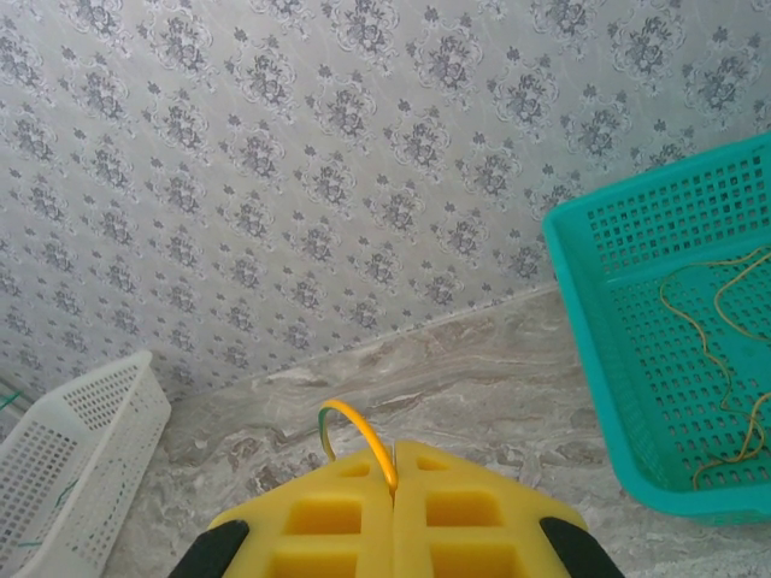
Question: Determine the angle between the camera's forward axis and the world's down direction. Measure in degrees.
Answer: 58

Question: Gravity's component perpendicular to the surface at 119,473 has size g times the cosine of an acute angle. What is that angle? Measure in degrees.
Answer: 69

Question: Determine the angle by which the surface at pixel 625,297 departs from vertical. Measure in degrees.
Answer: 90

